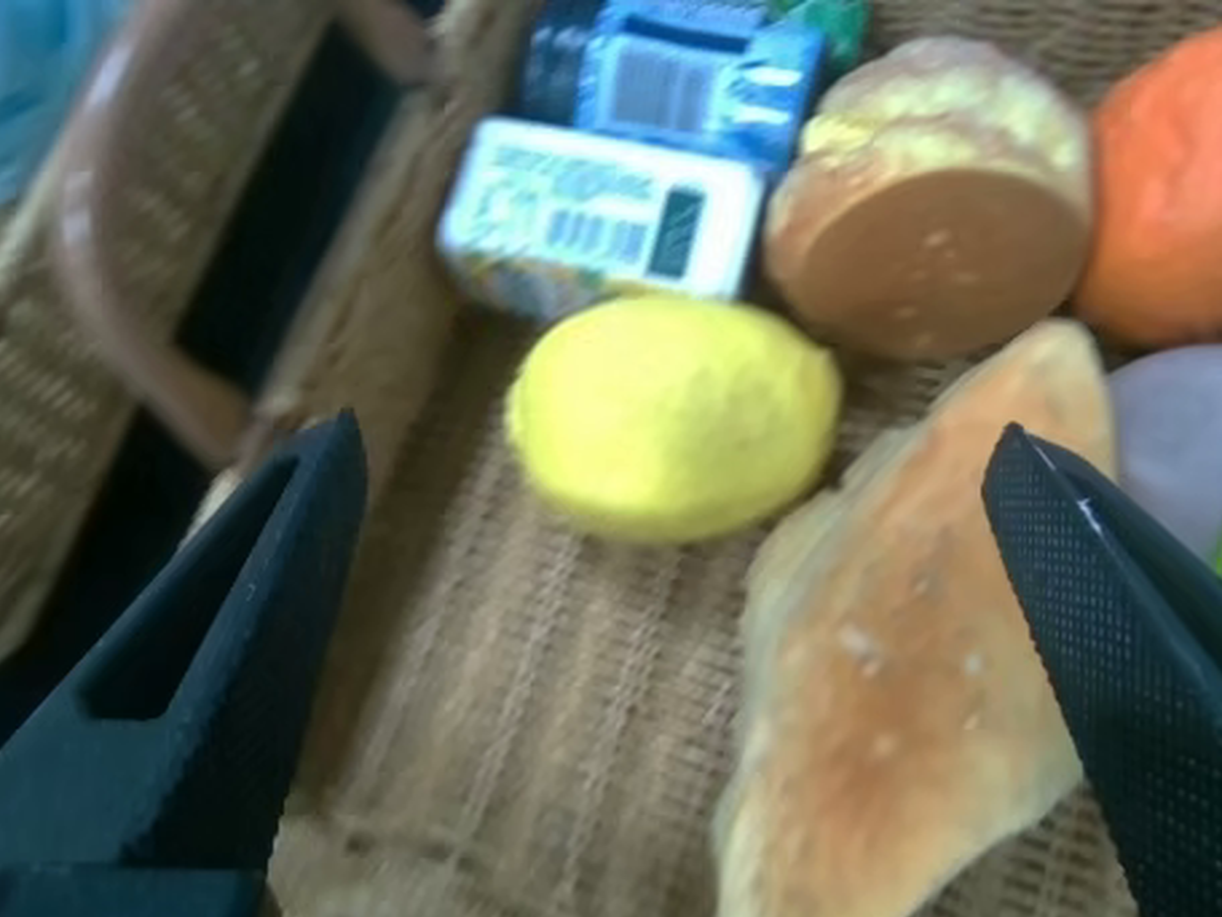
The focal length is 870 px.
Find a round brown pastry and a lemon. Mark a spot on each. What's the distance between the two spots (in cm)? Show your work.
Round brown pastry: pixel (928, 218), depth ≈ 19.4 cm
Lemon: pixel (673, 392), depth ≈ 19.2 cm
Gap across the image ≈ 6.9 cm
Depth gap = 19.4 - 19.2 = 0.2 cm
Straight-line distance = sqrt(gap across the image^2 + depth gap^2) = sqrt(6.9^2 + 0.2^2) = 6.9 cm
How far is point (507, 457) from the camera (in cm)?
25.6
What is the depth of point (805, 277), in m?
0.21
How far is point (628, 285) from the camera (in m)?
0.22
